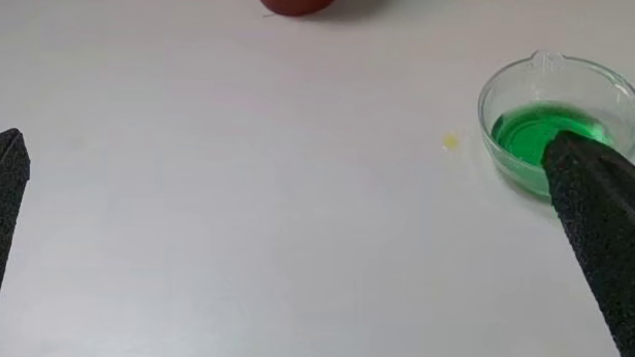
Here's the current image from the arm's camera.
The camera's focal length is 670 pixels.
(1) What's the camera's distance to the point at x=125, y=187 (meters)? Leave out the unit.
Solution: 0.438
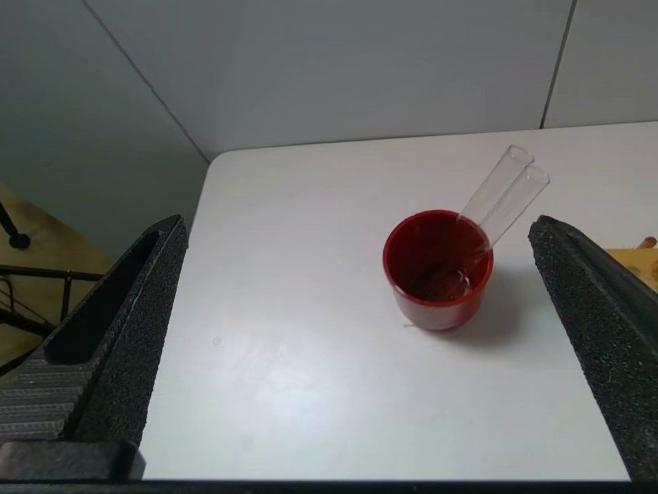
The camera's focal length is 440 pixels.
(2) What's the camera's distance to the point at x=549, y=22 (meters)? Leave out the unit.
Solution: 0.364
